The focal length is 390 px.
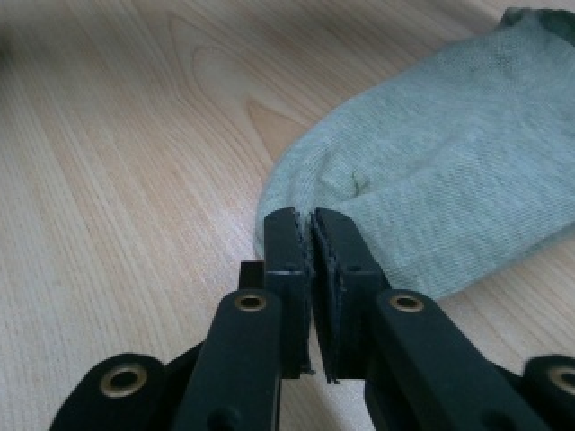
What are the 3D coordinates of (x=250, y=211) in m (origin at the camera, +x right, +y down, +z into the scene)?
(-0.013, -0.002, 0.134)

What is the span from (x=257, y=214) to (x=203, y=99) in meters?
0.06

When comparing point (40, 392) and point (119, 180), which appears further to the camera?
point (119, 180)

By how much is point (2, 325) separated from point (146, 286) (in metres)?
0.04

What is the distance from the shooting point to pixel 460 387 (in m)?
0.05

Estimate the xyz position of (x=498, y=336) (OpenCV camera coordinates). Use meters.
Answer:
(0.062, 0.035, 0.116)

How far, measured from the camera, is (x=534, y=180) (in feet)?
0.39

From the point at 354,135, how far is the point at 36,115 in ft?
0.42

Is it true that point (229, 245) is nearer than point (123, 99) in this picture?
Yes

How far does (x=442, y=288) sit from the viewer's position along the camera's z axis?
100 mm

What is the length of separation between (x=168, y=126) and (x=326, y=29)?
8.9 centimetres

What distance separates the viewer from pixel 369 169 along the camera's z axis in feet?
0.43

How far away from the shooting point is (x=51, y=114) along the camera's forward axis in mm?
157

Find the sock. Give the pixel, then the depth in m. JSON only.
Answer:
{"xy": [466, 162], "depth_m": 0.122}

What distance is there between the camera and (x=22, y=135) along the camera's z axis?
151 mm

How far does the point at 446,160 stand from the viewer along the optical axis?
12.2cm

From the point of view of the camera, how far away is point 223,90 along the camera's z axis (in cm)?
16.4

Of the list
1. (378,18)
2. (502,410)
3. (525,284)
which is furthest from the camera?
(378,18)
